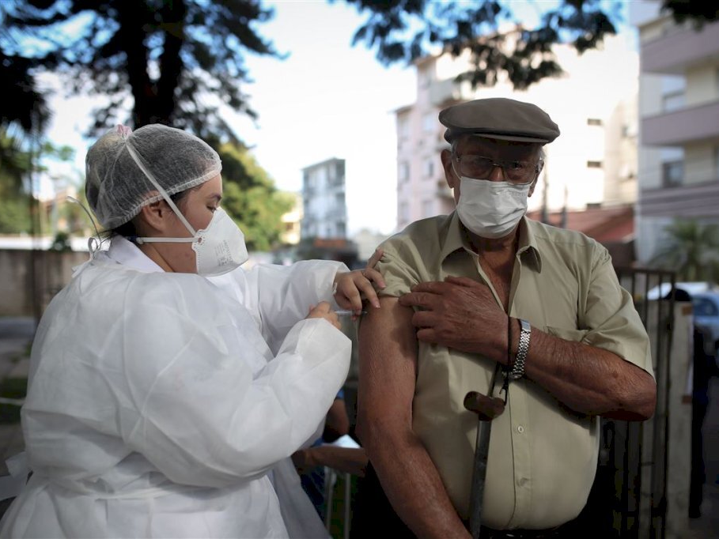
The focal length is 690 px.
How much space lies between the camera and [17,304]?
21.0 meters

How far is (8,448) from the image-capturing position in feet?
22.5

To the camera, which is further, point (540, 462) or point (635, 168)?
point (635, 168)

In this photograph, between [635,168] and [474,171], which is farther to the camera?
[635,168]

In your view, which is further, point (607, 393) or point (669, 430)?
point (669, 430)

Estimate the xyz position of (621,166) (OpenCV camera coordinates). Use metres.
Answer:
(10.95, -4.32, 28.56)

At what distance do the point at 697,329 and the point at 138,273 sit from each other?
4.98m

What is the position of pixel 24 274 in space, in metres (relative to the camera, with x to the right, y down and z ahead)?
(-10.11, 0.15, 21.05)

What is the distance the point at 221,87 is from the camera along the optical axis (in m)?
7.54

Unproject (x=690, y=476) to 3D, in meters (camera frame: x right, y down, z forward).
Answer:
(2.23, 1.40, 4.59)

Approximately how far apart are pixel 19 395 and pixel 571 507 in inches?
393

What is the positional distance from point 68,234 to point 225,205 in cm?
720

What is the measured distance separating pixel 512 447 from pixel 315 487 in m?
1.53

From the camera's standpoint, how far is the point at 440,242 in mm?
2114

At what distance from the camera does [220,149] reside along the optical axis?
769cm

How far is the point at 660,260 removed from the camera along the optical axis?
2408 cm

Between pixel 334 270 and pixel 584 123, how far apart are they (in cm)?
1567

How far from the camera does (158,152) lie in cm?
180

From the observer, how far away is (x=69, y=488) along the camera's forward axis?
5.29ft

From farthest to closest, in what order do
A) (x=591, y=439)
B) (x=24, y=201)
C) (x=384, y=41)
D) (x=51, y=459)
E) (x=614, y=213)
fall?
(x=614, y=213)
(x=24, y=201)
(x=384, y=41)
(x=591, y=439)
(x=51, y=459)

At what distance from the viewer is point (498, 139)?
194cm

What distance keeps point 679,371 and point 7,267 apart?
68.4 feet

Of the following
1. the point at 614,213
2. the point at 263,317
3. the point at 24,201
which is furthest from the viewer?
the point at 614,213
